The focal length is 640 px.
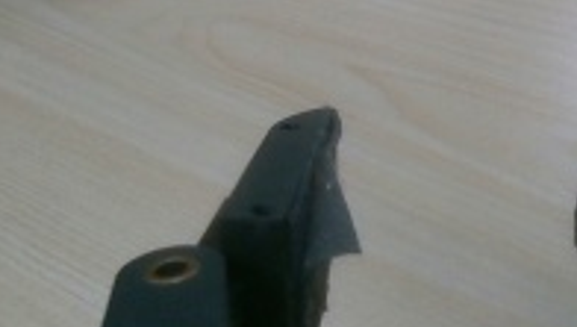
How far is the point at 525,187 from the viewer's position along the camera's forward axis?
0.189 m

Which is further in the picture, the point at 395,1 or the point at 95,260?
the point at 395,1

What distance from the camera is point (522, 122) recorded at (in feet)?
0.684

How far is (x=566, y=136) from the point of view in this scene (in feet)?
0.656

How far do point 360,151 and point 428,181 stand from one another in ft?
0.085

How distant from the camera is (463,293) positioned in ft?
0.552

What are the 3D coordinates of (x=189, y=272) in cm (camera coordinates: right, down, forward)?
(-1.0, 1.1, 7.0)

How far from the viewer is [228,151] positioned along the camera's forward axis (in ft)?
0.731

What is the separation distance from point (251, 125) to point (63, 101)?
0.251 ft

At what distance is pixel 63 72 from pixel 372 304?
167 mm

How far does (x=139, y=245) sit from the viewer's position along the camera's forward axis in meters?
0.201

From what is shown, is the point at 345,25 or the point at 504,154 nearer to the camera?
the point at 504,154

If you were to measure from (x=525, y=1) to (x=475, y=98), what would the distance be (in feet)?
0.229

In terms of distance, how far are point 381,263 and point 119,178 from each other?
0.307 feet

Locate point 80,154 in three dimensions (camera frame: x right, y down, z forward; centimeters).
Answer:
(-6.9, -0.4, 23.4)

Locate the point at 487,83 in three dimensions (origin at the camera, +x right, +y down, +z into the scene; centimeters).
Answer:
(7.3, -2.9, 22.5)

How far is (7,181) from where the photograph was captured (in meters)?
0.230

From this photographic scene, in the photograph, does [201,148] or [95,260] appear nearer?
[95,260]

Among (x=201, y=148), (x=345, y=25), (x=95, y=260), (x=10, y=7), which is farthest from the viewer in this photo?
(x=10, y=7)

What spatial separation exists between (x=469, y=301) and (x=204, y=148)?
0.343 ft

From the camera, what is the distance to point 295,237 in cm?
7.4

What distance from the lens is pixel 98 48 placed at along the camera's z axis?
0.281m

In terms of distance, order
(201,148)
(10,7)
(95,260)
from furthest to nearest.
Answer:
(10,7) → (201,148) → (95,260)
